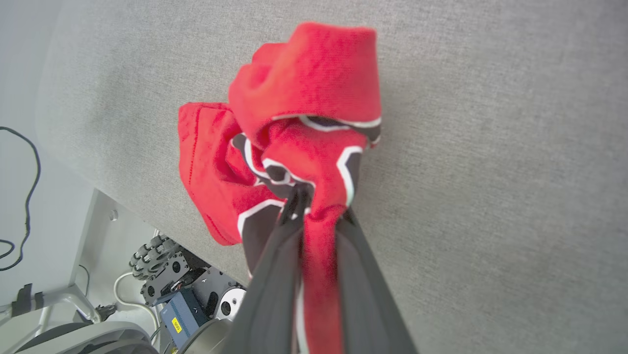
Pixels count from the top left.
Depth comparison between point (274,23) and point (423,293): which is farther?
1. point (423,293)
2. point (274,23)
2
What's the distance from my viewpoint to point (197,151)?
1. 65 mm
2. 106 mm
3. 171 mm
3
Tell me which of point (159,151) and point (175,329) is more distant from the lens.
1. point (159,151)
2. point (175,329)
2
